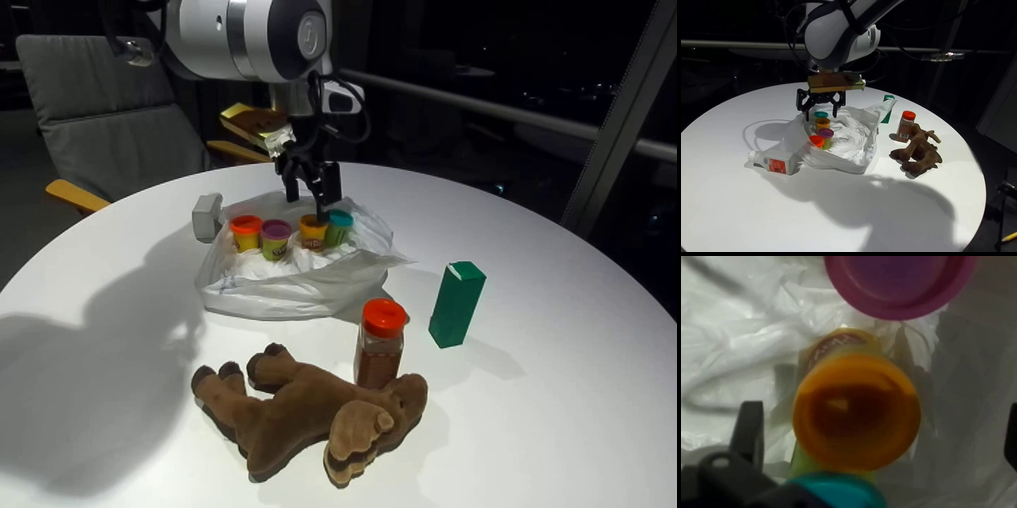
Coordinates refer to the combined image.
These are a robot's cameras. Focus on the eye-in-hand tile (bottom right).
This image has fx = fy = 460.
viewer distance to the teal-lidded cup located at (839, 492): 187 millimetres
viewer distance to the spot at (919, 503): 215 millimetres
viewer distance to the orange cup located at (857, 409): 184 millimetres
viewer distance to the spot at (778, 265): 197 millimetres
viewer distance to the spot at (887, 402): 184 millimetres
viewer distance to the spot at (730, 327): 209 millimetres
